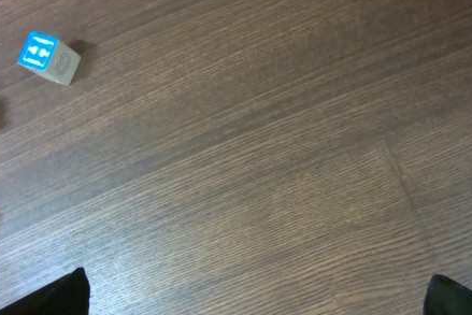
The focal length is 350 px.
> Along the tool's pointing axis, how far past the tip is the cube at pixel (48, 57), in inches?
8.8 inches
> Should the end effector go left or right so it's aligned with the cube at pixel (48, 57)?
left
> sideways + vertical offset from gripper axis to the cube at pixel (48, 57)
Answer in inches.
left by 6.8 inches, up by 1.3 inches
